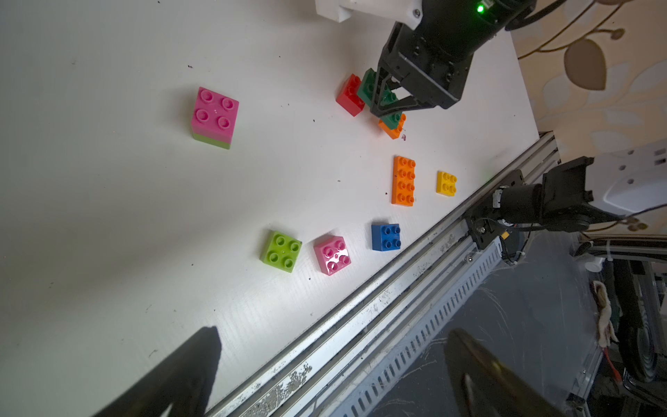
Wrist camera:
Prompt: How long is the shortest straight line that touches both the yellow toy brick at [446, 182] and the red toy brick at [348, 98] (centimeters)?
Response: 16.3 centimeters

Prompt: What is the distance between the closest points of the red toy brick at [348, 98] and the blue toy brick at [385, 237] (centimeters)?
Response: 13.4 centimeters

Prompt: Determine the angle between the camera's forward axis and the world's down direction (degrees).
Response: 27 deg

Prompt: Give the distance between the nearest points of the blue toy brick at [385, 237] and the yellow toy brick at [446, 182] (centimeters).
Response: 10.9 centimeters

